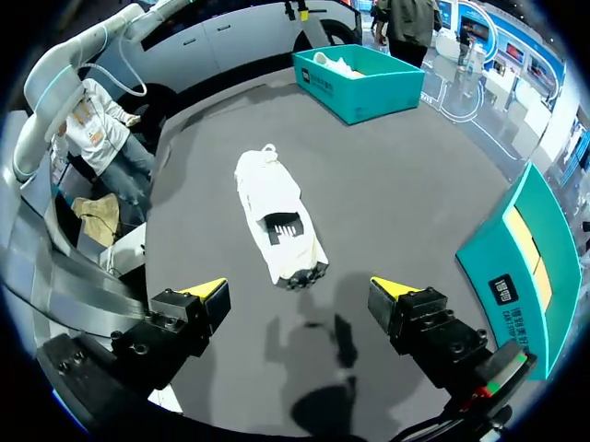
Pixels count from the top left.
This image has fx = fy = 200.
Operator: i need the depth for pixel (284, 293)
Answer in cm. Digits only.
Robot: 29.5
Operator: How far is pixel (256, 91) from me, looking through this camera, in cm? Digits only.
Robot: 69.0
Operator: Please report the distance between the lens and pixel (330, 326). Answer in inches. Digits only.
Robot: 10.1
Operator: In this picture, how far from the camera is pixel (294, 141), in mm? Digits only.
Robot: 475
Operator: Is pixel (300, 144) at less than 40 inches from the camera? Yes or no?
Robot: Yes
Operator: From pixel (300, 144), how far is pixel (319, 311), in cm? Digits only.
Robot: 37.7
